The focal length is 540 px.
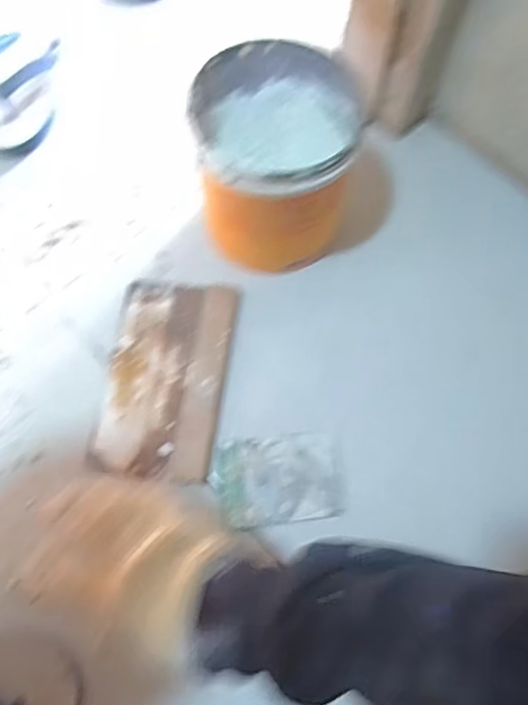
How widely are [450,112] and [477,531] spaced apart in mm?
474

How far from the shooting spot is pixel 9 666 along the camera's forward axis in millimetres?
445

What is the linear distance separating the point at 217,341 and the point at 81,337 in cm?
14.0

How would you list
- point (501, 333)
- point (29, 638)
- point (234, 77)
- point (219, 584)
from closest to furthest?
1. point (219, 584)
2. point (29, 638)
3. point (234, 77)
4. point (501, 333)

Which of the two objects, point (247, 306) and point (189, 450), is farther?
point (247, 306)

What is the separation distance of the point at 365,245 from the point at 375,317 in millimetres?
84

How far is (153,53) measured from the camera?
0.654 meters

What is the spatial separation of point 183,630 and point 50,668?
0.207 metres

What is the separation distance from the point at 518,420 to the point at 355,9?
0.454m

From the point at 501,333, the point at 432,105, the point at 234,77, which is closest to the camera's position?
the point at 234,77

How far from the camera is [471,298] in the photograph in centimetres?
60.1

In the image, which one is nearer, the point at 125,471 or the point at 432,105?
the point at 125,471

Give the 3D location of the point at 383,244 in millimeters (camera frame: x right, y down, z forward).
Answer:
(138, -125, 624)

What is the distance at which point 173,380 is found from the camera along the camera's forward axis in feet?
1.748

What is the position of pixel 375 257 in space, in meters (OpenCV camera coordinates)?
(0.127, -0.108, 0.619)

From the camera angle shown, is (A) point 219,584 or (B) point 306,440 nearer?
(A) point 219,584

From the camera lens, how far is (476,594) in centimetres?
28.0

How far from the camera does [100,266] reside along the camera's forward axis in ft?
1.916

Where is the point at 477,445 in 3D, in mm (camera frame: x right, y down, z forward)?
(213, 93, 542)

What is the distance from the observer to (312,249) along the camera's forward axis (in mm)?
606

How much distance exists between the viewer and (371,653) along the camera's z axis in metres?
0.285

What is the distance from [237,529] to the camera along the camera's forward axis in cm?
48.6

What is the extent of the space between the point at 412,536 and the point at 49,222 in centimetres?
49.9
